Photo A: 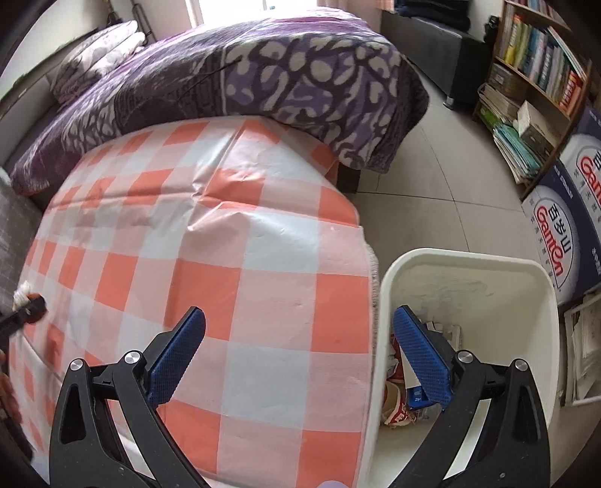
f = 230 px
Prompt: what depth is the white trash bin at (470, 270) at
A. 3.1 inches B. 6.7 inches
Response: B.

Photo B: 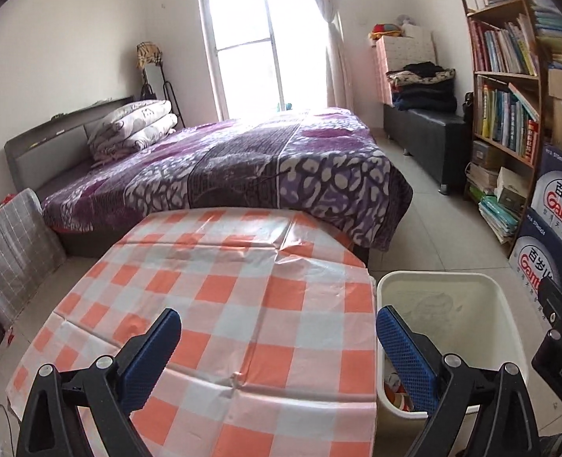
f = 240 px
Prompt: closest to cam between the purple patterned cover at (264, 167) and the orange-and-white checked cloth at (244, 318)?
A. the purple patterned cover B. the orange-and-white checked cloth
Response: B.

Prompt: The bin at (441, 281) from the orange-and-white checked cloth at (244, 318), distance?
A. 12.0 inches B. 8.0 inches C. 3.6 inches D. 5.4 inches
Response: A.

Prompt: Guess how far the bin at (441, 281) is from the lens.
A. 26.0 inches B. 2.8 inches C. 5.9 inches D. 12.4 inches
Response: D.

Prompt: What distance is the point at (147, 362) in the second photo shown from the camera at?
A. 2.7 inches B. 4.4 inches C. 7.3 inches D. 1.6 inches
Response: A.

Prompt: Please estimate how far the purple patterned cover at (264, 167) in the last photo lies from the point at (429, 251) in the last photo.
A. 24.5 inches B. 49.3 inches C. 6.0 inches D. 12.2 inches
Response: A.

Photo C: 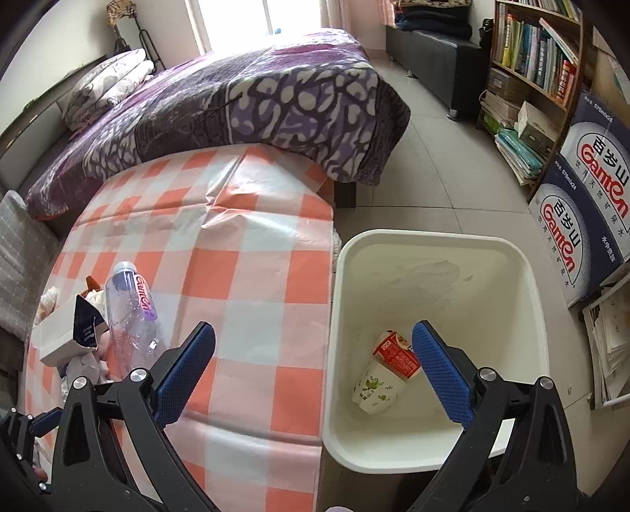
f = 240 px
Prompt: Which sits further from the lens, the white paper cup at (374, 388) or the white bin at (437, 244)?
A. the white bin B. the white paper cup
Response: B.

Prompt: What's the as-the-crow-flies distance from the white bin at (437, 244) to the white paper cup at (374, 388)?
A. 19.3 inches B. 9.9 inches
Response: B.

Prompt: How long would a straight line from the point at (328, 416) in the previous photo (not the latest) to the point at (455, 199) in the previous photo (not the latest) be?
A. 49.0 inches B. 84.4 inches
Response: A.

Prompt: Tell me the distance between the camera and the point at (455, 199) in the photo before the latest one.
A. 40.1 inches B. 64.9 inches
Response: A.

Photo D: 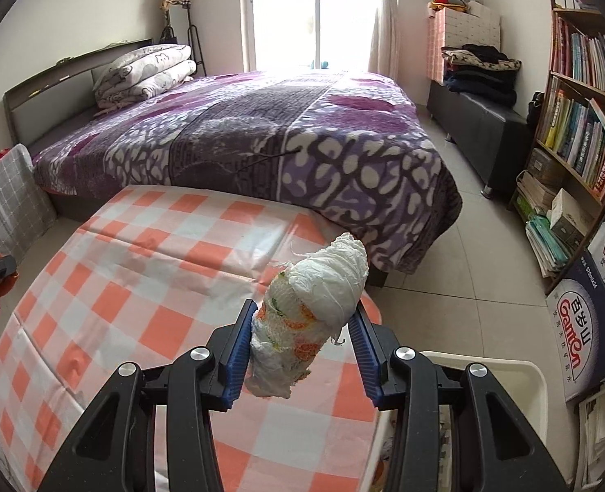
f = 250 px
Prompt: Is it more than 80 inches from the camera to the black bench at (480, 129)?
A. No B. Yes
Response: A.

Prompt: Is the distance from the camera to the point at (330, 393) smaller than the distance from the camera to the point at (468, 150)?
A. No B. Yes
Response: B.

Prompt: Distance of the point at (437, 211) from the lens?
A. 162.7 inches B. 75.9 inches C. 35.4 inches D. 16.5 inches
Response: D.

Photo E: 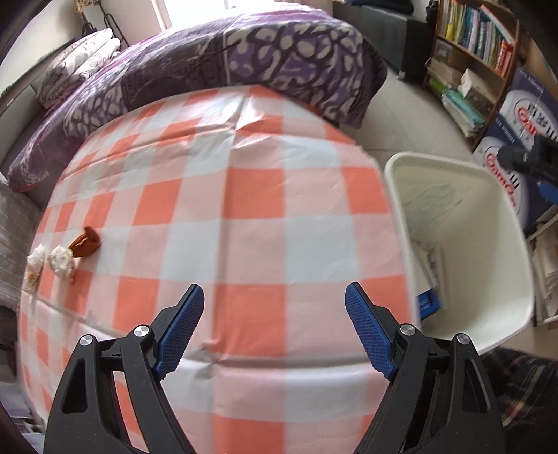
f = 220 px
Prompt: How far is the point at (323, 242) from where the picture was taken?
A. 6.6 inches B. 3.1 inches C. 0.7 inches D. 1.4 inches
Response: A.

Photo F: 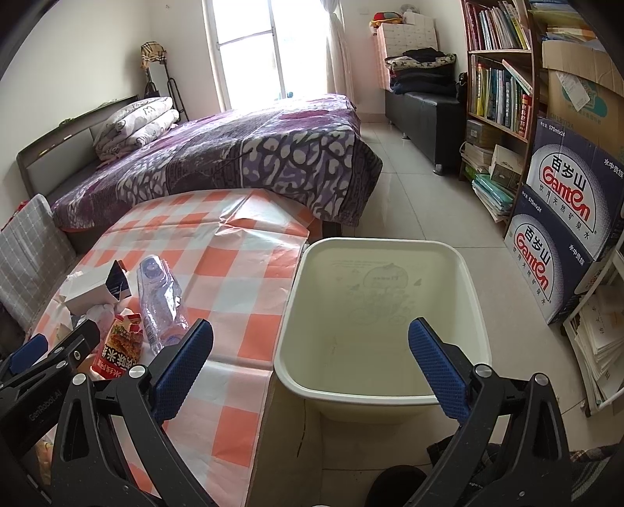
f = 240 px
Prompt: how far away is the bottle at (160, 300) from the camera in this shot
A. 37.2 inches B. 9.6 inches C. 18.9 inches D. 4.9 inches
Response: B.

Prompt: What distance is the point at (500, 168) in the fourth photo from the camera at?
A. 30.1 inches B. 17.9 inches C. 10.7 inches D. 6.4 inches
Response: A.

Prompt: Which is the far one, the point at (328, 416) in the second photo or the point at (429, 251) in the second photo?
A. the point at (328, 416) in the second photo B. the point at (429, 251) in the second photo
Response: B.

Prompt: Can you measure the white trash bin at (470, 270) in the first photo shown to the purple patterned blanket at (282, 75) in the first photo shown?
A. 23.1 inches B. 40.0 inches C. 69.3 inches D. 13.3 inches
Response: D.

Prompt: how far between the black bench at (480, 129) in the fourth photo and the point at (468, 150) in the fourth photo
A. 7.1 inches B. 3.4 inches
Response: A.

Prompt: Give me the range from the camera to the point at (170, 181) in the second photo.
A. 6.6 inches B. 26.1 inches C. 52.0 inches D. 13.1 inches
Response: B.

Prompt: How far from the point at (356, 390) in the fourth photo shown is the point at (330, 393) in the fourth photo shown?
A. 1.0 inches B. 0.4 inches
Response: A.

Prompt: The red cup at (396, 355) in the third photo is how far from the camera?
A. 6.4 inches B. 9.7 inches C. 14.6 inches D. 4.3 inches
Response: C.

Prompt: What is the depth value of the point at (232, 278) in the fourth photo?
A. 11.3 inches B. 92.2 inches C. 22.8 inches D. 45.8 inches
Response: A.

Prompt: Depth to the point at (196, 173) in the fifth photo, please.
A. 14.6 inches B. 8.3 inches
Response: B.

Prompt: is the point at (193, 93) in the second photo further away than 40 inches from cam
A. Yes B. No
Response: A.

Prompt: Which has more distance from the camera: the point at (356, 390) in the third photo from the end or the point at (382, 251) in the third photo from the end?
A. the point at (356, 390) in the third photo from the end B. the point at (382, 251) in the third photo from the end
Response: B.

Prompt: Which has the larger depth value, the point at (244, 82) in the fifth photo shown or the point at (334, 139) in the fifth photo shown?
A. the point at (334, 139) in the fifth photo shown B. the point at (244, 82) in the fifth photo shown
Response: B.

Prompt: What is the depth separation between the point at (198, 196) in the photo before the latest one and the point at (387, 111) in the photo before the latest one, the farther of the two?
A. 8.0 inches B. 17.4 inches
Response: B.

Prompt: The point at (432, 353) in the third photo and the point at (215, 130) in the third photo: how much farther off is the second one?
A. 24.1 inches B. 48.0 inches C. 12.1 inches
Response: C.

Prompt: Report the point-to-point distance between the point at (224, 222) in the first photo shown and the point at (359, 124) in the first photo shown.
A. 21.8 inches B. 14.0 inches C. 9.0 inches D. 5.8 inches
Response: C.

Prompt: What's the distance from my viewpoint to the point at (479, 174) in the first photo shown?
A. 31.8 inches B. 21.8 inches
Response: B.

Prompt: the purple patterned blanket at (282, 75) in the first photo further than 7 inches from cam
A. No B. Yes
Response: B.

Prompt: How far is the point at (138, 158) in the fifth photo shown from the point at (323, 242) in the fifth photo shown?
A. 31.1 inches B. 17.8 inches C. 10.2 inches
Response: C.

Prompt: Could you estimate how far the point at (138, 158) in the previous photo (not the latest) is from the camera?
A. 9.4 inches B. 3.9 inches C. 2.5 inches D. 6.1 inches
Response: A.

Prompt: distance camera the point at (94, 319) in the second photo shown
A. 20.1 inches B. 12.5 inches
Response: B.

